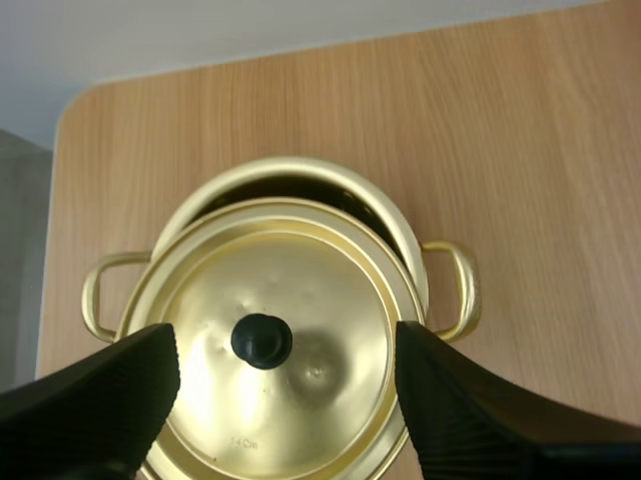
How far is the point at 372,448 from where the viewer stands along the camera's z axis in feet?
0.606

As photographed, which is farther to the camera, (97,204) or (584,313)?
(97,204)

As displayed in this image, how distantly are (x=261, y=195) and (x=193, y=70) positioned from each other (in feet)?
0.580

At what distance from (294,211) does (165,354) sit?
0.124m

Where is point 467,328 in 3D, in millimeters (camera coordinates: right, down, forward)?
(67, 43, 187)

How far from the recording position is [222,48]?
323 mm

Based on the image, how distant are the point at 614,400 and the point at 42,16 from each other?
18.31 inches

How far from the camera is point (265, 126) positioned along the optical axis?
31.9 cm

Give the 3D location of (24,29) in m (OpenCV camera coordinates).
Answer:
(-0.224, -0.155, 0.286)

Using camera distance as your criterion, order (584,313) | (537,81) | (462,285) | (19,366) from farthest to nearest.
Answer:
(19,366) > (537,81) > (584,313) > (462,285)

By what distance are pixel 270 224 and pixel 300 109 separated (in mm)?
137

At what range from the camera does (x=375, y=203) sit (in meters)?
0.222

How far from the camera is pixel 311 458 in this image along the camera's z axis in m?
0.192

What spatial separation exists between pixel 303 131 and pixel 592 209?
217 mm

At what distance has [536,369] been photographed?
0.253m

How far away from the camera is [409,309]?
0.668ft

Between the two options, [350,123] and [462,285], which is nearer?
[462,285]

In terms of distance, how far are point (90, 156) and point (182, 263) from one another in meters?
0.191

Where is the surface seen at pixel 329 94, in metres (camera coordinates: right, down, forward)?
(0.001, -0.117, 0.315)

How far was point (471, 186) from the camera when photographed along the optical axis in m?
0.283

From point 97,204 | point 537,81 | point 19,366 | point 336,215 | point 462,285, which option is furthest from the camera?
point 19,366

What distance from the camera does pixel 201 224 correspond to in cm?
22.4

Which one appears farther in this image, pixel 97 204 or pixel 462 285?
pixel 97 204
